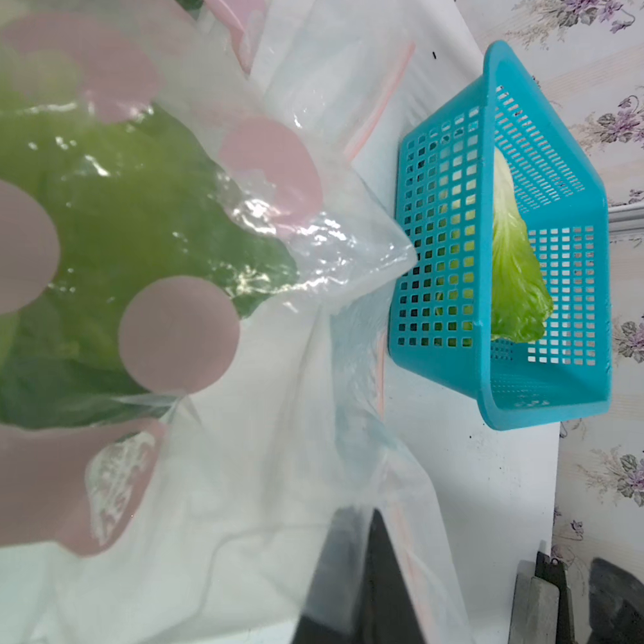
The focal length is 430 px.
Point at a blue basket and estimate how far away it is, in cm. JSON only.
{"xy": [510, 113], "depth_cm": 38.4}
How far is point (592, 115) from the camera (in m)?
0.642
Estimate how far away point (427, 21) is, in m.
0.444
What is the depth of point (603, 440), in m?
0.724
